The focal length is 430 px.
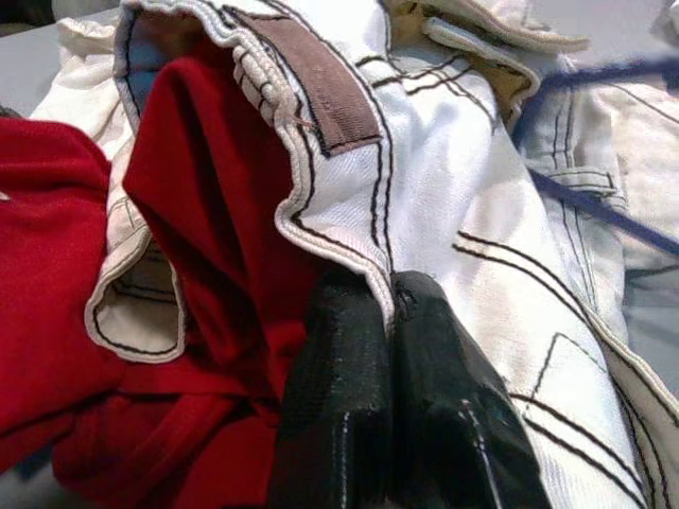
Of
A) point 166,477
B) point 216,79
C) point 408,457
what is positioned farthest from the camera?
point 166,477

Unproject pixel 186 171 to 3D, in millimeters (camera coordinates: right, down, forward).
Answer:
(-36, -19, 99)

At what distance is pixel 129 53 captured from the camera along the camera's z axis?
0.346ft

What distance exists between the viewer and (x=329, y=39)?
10.3 centimetres

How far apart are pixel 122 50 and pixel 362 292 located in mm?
86

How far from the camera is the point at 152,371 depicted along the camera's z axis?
0.457 feet

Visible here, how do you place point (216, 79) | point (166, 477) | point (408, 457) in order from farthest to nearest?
point (166, 477) → point (216, 79) → point (408, 457)

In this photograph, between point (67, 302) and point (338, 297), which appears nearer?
point (338, 297)

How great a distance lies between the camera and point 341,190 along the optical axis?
8.5 cm

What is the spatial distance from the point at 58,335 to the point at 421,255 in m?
0.113

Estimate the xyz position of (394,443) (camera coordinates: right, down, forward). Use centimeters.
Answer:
(0.8, 2.8, 6.3)

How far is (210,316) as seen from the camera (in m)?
0.124

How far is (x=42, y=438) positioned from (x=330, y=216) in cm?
11.5

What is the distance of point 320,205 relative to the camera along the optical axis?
3.27 inches

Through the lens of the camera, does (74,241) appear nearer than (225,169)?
No

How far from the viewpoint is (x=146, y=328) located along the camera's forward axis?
0.145 metres

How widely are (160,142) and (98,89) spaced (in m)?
0.283

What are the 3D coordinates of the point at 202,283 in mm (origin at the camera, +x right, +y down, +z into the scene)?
(-39, 8, 120)

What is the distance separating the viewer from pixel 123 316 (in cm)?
14.6

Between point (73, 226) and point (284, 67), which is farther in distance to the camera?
point (73, 226)

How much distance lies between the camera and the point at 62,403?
0.126 m

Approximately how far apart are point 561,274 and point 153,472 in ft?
0.439

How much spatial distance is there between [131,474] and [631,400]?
0.147 meters
